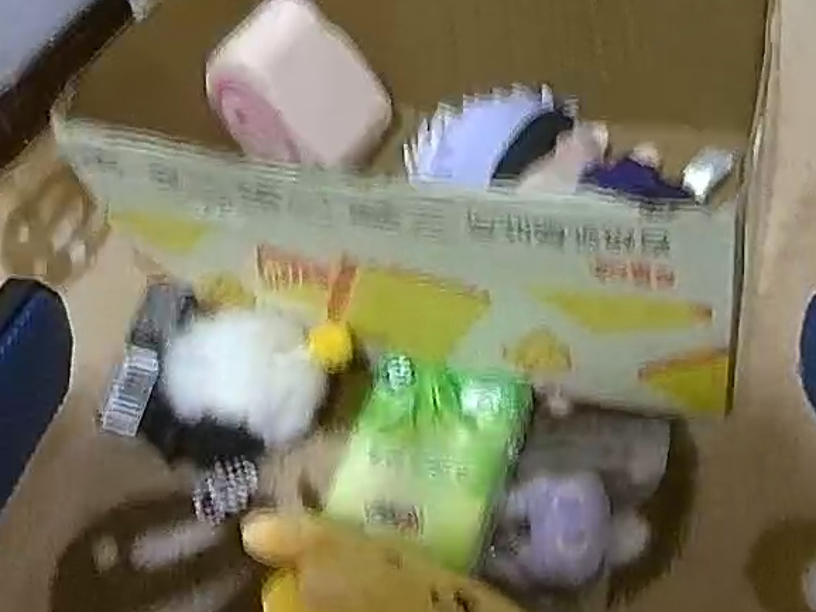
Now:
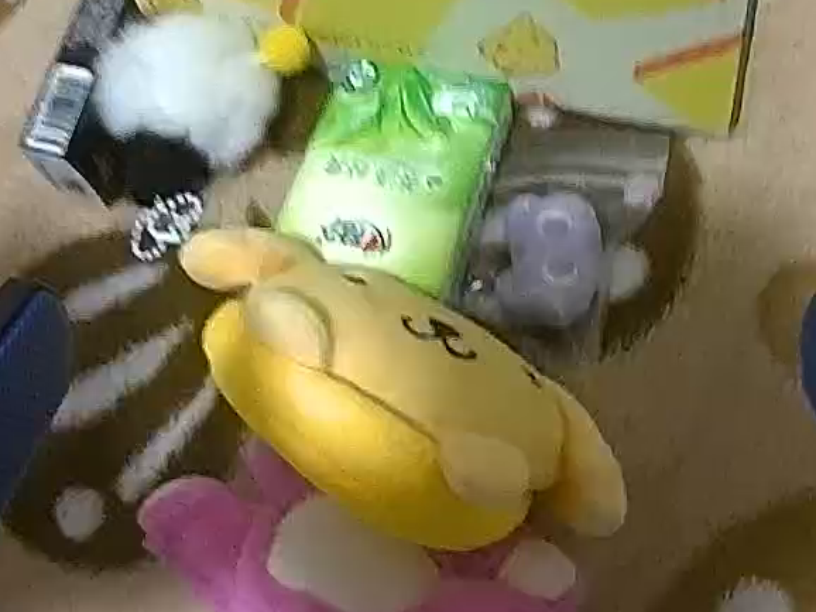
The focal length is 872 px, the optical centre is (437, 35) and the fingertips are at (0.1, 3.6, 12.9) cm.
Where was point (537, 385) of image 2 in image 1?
out of view
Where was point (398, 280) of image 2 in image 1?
[429, 556]
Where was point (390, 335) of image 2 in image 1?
[418, 608]
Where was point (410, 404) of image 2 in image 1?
out of view
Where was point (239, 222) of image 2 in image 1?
[291, 496]
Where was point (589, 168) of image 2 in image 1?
[599, 452]
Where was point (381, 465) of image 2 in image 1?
out of view
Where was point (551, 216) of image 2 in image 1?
[565, 495]
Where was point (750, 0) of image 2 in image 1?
[733, 321]
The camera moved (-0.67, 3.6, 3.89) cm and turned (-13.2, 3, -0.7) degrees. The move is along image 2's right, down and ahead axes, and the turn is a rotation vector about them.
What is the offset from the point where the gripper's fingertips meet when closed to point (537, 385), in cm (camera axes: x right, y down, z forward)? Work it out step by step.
In image 1: out of view, so can't triangulate
Depth by eye ≈ 18.4 cm
Right of the camera ≈ 2.2 cm
Down from the camera ≈ 7.8 cm
Offset = (right, down, depth) - fingertips = (2.2, 7.8, 18.4) - (0.1, 3.6, 12.9) = (2.1, 4.2, 5.5) cm
Would the fingertips close on that exact spot? no
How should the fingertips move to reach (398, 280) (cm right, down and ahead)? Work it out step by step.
In image 1: (429, 556)
Lens distortion: too large to triangulate
Depth by eye ≈ 22.4 cm
Right of the camera ≈ -1.0 cm
Down from the camera ≈ 6.5 cm
Offset = (right, down, depth) - fingertips = (-1.0, 6.5, 22.4) - (0.1, 3.6, 12.9) = (-1.1, 2.9, 9.5) cm
Would the fingertips close on that exact spot? no
